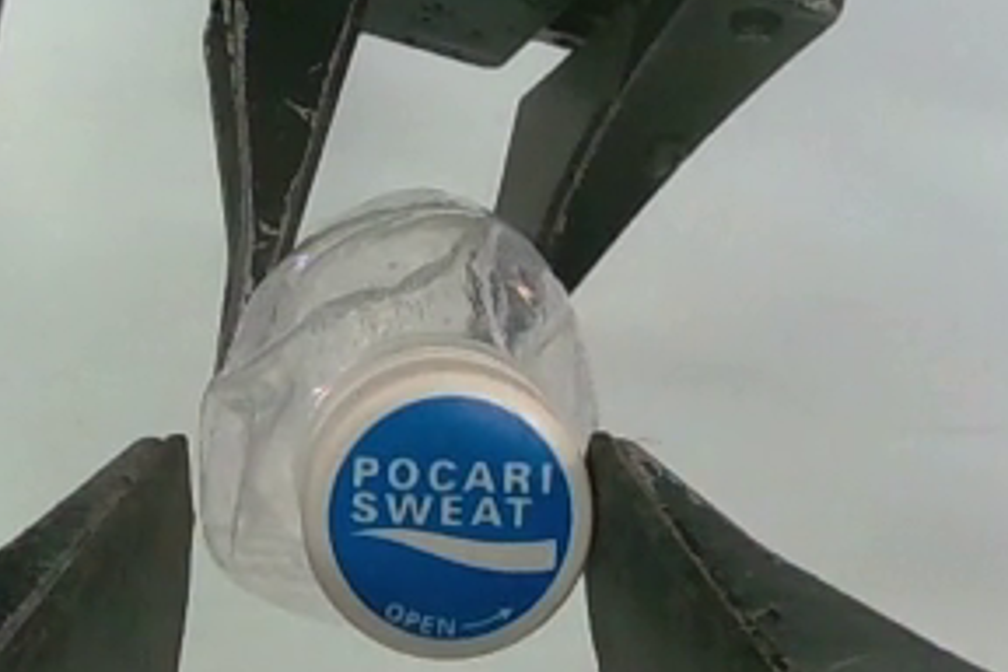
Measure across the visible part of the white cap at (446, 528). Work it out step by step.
Real size ≈ 3.3 cm
Opposite edges: (446, 344), (446, 656)
Size in pixels = 656 − 344 = 312 px
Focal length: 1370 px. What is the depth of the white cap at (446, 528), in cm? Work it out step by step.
Depth = focal length × real size ÷ size in pixels = 1370 × 3.3 ÷ 312 = 14.5 cm
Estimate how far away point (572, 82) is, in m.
0.243
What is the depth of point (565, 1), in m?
0.240
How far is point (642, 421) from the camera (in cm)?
47.7
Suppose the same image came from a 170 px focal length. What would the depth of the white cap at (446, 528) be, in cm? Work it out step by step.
Depth = focal length × real size ÷ size in pixels = 170 × 3.3 ÷ 312 = 1.8 cm
